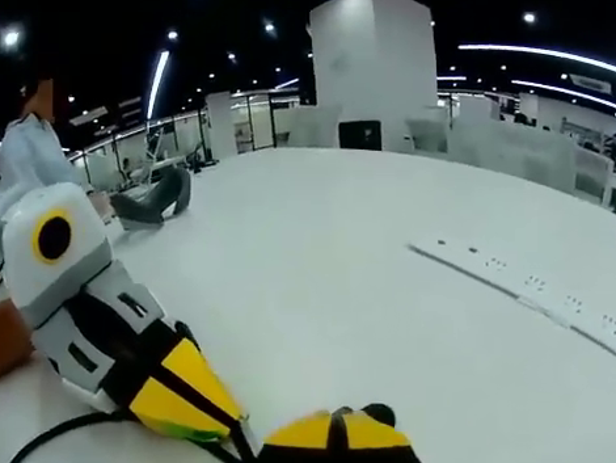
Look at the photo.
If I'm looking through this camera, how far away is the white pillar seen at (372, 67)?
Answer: 2271 mm.
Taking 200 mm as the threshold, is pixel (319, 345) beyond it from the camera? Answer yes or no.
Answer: No.
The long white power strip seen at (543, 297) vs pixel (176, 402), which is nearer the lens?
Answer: Pixel (176, 402).
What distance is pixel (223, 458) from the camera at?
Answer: 91 mm.
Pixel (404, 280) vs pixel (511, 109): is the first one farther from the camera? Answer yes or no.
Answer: No.
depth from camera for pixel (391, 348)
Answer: 147 mm.
